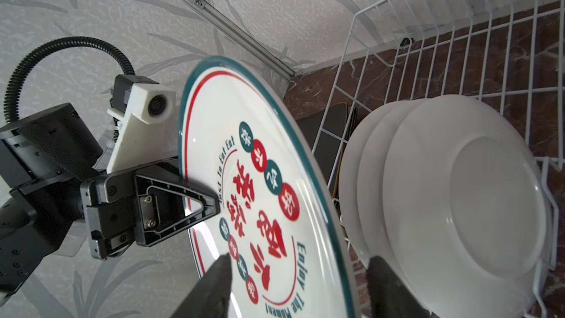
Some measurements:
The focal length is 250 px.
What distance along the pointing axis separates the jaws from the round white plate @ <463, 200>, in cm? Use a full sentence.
The forward distance from the fingertips along the gripper's axis to the round white plate @ <463, 200> is 9.1 cm.
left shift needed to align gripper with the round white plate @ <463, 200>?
No
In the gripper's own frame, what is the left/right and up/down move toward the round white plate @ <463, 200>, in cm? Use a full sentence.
In gripper coordinates, pointing the fingers straight at the round white plate @ <463, 200> calls for a shift of 14.0 cm right and 5.4 cm down.
